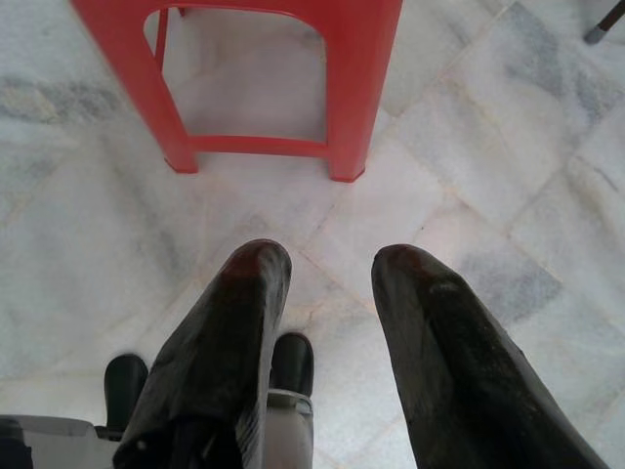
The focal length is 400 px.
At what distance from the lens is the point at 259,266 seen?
3.18 inches

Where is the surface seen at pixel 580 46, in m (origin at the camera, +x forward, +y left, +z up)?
(0.728, -0.499, 0.347)

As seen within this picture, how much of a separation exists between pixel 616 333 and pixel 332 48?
2.228ft

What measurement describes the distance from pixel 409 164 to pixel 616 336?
1.489 ft

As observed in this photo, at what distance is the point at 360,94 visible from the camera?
418 mm

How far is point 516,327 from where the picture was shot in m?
0.66

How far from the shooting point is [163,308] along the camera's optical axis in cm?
64.7

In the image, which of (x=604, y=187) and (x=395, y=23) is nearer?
(x=395, y=23)

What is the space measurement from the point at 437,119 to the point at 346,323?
0.39 m

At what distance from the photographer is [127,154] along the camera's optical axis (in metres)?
0.68

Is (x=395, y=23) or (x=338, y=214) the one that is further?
(x=338, y=214)

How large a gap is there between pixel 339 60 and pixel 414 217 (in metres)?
0.37

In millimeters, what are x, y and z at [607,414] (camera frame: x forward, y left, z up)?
(646, -485, -300)

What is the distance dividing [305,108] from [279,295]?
635mm

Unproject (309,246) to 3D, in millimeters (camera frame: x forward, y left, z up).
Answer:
(662, 7, -25)

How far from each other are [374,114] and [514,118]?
0.36 metres

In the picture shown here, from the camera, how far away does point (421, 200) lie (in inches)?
26.64

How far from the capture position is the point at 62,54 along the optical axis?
697mm

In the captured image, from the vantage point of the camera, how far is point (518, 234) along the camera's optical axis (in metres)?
0.68

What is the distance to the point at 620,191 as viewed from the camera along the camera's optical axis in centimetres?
69.5
